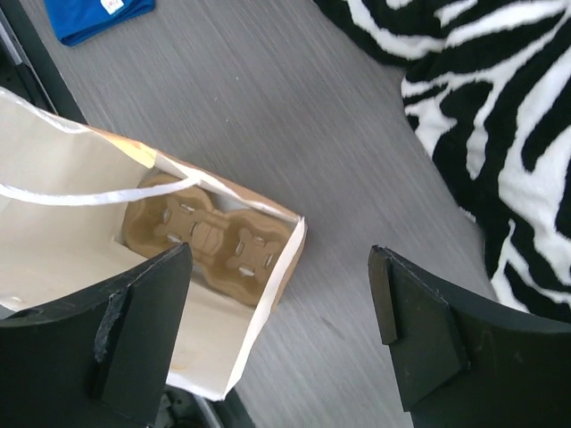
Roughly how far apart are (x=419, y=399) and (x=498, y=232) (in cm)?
39.0

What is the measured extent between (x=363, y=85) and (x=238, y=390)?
0.435 meters

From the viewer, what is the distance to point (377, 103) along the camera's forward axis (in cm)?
46.2

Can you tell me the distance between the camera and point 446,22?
34.3cm

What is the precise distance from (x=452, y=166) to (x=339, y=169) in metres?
0.141

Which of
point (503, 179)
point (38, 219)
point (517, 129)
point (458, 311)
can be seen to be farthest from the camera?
point (503, 179)

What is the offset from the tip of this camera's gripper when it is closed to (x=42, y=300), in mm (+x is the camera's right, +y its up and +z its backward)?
(-155, -38, -74)

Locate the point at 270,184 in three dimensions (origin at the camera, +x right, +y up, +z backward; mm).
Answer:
(-21, 39, -467)

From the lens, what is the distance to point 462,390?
0.076 meters

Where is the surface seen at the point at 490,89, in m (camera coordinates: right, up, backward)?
(0.199, 0.121, -0.339)

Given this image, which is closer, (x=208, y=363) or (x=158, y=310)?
(x=158, y=310)

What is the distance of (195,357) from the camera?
0.229m

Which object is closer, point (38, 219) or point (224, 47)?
point (38, 219)

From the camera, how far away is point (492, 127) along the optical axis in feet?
1.147

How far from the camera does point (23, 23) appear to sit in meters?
0.511

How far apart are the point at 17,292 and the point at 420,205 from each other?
0.418 metres

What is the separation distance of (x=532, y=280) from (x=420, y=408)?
0.405 meters

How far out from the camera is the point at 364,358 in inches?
17.43

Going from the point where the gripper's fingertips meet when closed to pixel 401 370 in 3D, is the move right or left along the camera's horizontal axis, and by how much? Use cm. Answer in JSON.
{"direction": "right", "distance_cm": 4.1}

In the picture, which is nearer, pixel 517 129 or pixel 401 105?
pixel 517 129

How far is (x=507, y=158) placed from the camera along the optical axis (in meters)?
0.349

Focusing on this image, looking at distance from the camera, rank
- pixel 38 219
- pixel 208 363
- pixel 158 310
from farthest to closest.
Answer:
pixel 38 219 > pixel 208 363 > pixel 158 310

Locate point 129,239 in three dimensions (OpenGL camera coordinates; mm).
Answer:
(-195, -32, -432)

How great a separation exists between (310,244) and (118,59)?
380 mm

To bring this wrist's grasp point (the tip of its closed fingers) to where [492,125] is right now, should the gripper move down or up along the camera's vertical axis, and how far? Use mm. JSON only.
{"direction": "up", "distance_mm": 107}

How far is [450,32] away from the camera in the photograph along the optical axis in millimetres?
343

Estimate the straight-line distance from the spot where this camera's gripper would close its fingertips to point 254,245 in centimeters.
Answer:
29.5
